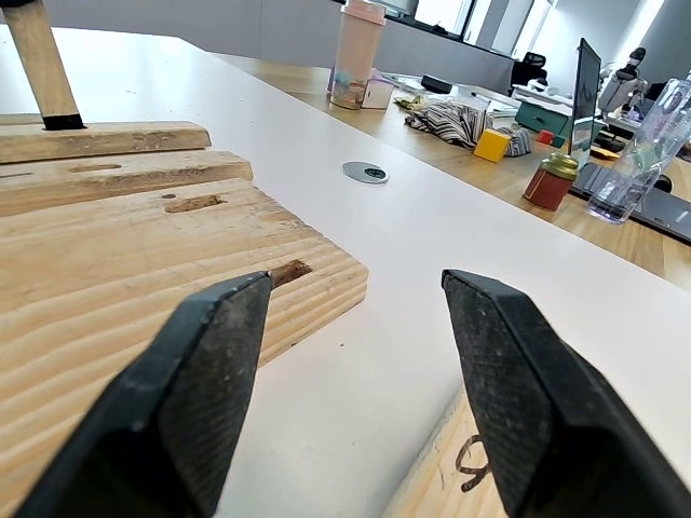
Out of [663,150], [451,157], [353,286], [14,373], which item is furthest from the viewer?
[451,157]

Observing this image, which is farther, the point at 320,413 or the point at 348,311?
the point at 348,311

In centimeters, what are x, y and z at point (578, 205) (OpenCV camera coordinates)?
(36.5, -10.5, 52.9)

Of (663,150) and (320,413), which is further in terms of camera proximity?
(663,150)

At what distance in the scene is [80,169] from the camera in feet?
0.733

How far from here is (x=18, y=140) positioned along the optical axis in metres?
0.215

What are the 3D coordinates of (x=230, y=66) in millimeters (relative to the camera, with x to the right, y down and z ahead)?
(-263, -443, 712)

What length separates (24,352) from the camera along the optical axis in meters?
0.114

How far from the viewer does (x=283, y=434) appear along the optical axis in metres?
0.141

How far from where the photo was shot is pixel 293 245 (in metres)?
0.202

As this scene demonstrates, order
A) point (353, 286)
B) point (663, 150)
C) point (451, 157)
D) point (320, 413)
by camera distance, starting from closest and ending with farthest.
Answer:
point (320, 413) < point (353, 286) < point (663, 150) < point (451, 157)

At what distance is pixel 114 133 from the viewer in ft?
0.826

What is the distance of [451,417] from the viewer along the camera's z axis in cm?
14.0

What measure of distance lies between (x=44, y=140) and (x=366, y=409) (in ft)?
0.914

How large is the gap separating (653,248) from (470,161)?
301 millimetres

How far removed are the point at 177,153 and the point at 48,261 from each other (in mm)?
155

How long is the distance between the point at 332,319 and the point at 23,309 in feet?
0.447

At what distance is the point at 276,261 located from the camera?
185 millimetres

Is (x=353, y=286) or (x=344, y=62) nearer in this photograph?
(x=353, y=286)

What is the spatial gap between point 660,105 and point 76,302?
66.6 centimetres

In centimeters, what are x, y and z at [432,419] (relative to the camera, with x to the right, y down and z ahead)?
(4.0, 7.4, 16.2)

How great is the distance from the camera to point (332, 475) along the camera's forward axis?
13.3cm

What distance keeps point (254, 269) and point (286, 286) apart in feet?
0.067
